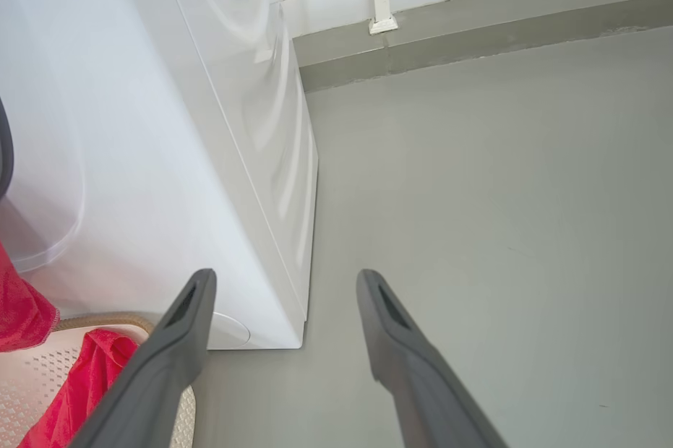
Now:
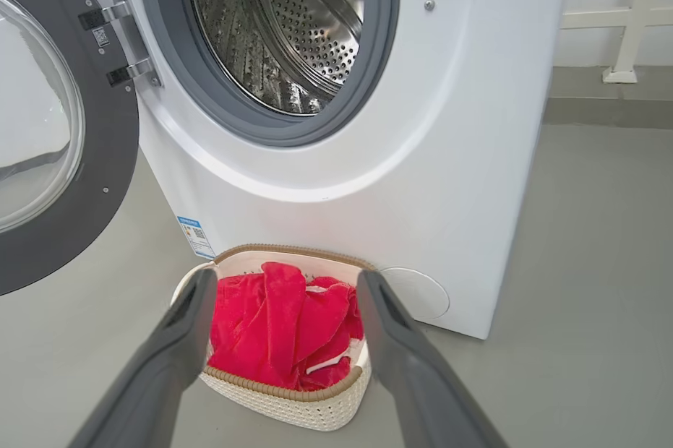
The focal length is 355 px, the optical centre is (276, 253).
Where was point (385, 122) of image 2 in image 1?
[47, 158]
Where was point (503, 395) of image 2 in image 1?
[330, 405]
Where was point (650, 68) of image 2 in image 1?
[409, 11]
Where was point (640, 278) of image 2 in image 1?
[432, 224]
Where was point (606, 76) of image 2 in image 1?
[372, 28]
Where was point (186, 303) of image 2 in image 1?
on the gripper
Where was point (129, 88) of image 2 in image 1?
out of view
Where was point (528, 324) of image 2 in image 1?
[343, 310]
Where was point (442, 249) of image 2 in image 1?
hidden
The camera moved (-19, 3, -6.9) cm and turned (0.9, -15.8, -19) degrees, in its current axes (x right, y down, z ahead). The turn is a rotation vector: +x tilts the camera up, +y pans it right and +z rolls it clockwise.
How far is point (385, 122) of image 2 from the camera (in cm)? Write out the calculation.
In image 1: (47, 158)
Lens distortion: small
With the camera's turn undone = (47, 158) rotated by (-0.9, 15.8, 19) degrees = (202, 128)
Disparity in x = 202 - 385 = -183 px
Pixels from centre = 202 - 276 = -74 px
Depth = (focal length * move right - pixels from centre * move ahead) / disparity = (355 * (-19) - (-74) * (-6.9)) / (-183) = (-6745 - 510.6) / (-183) = -7255.6 / (-183) = 39.6 cm
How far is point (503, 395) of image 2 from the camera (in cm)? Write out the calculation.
In image 1: (330, 405)
Lens distortion: small
With the camera's turn undone = (330, 405) rotated by (-0.9, 15.8, 19) degrees = (376, 448)
Disparity in x = 376 - 503 = -127 px
Pixels from centre = 376 - 276 = 100 px
Depth = (focal length * move right - pixels from centre * move ahead) / disparity = (355 * (-19) - 100 * (-6.9)) / (-127) = (-6745 - (-690)) / (-127) = -6055 / (-127) = 47.7 cm
